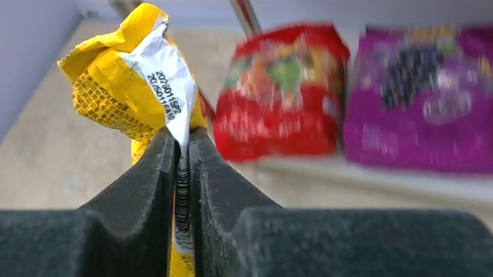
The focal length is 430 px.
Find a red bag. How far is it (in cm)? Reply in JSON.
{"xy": [283, 94], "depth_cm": 45.8}
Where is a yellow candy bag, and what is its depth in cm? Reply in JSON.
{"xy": [124, 69], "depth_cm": 13.3}
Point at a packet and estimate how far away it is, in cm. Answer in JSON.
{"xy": [426, 101], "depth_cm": 40.7}
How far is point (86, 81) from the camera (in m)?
0.142
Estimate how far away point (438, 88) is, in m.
0.406
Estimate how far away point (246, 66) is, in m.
0.505
